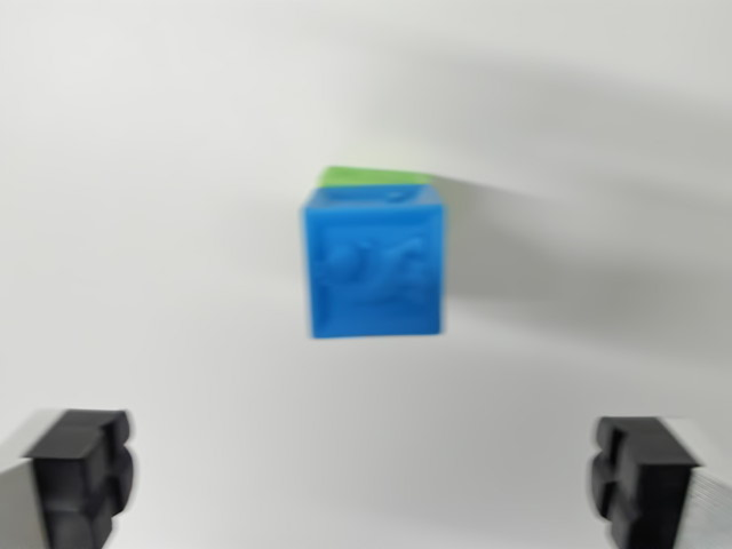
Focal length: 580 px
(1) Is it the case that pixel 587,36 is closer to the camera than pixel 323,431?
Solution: yes
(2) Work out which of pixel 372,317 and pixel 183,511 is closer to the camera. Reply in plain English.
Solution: For pixel 372,317 versus pixel 183,511, closer to the camera is pixel 372,317.
